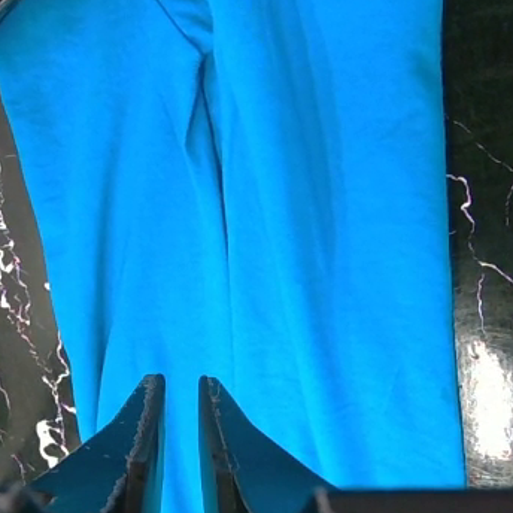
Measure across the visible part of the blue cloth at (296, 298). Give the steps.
Physical span ≈ 19.3 cm
Edges: (56, 308), (449, 292)
Apparent span = √((449 − 56)² + (308 − 292)²) = 393 px
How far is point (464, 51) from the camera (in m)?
0.209
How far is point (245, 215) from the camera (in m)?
0.254
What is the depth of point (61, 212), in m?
0.296
